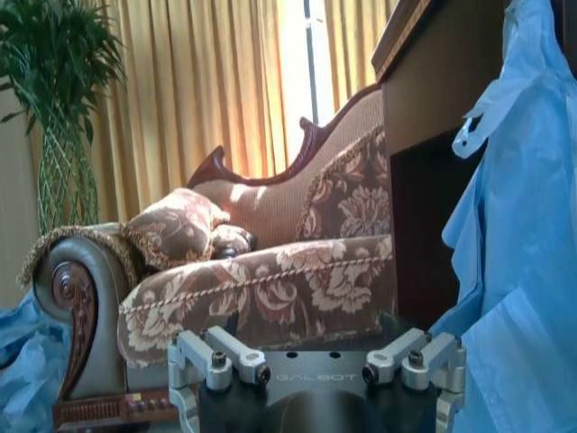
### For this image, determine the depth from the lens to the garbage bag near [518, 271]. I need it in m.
The camera is 0.214 m from the garbage bag near [518, 271].

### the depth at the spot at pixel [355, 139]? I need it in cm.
176.5 cm from the camera.

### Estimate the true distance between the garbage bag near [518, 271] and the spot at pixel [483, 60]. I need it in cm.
Around 17.0 cm, point to point.

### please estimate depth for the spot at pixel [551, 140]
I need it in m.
Around 0.192 m.

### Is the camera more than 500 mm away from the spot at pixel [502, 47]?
no

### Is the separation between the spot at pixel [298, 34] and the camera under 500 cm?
yes

